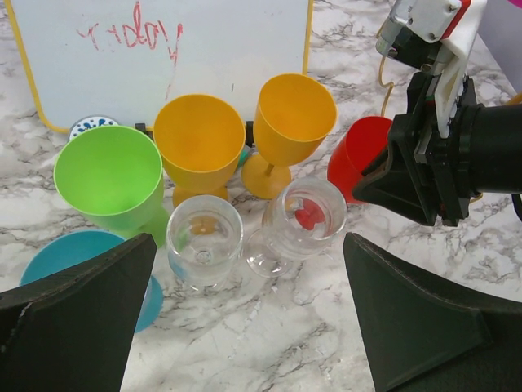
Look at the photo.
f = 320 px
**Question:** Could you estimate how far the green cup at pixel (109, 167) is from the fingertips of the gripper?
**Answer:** approx. 224 mm

